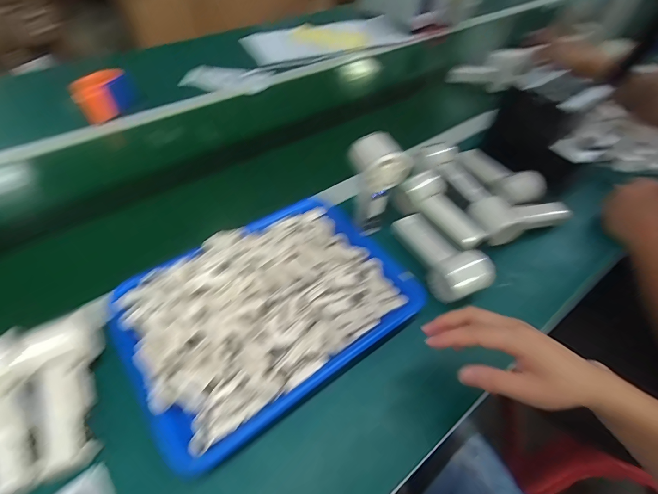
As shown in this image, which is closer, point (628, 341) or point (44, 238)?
point (628, 341)

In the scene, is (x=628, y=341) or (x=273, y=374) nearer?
(x=273, y=374)

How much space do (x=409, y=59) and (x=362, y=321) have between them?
3.473 ft

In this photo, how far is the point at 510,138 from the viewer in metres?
0.781

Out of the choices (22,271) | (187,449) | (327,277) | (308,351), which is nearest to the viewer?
(187,449)

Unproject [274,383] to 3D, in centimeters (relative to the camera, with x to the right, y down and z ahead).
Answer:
(-5.9, 14.9, 38.4)

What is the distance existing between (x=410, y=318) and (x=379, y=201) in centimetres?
17.2

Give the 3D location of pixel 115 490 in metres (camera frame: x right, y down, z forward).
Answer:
(-0.200, 0.228, 0.329)

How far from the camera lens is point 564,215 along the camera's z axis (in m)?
0.583

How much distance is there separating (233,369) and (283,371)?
0.055 metres

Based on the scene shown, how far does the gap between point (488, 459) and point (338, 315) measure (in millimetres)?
355

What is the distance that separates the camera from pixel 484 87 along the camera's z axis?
893mm

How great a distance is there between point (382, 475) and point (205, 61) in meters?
1.032

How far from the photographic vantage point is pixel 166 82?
3.202ft

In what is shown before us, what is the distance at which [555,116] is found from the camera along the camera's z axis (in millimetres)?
641

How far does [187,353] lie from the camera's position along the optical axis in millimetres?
372

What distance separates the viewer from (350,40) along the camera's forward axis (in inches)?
48.07

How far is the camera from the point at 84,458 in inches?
13.07

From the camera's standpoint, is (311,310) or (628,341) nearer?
(311,310)

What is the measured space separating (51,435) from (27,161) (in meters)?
0.535

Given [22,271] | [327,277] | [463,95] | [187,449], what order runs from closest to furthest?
[187,449] → [327,277] → [22,271] → [463,95]

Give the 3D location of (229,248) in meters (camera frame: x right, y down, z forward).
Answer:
(-0.133, 0.002, 0.468)

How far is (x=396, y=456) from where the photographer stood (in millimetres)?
394
